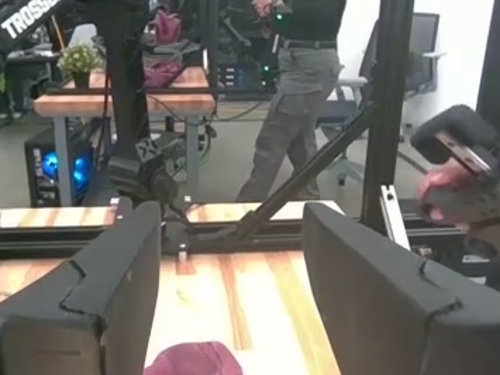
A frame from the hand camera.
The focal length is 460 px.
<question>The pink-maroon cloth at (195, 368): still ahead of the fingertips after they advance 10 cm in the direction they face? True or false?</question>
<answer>True.</answer>
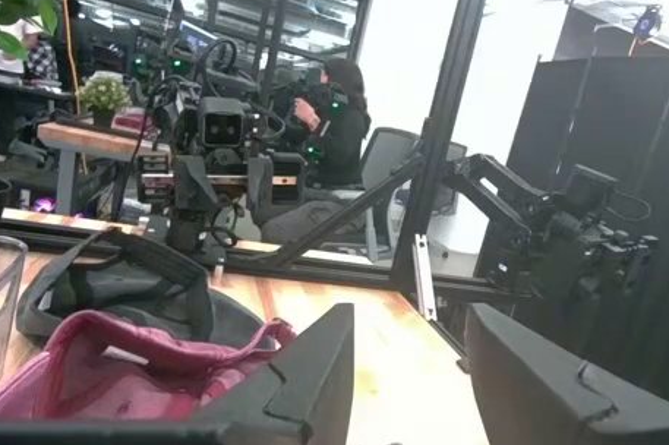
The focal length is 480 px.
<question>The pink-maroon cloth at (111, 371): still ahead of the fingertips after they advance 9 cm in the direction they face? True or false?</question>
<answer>True.</answer>
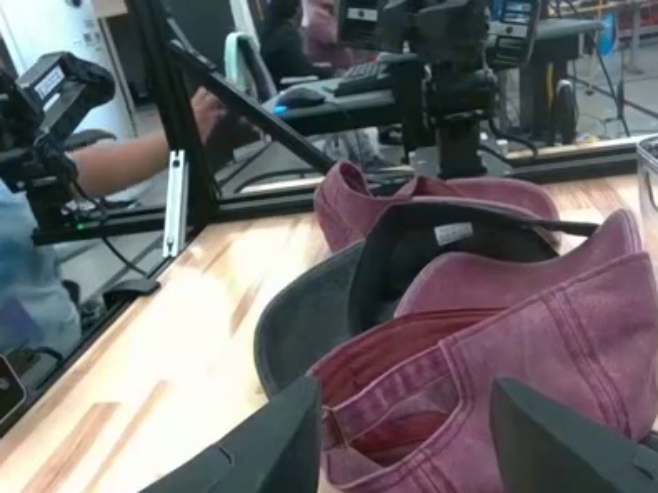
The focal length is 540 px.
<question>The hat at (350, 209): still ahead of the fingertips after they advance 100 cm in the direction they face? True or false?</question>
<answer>False.</answer>
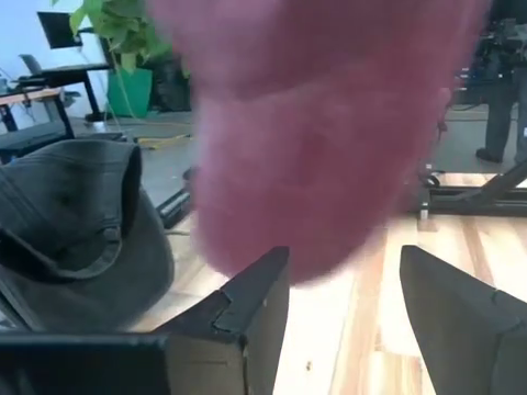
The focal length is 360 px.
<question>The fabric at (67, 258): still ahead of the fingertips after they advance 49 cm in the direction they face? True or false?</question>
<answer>False.</answer>
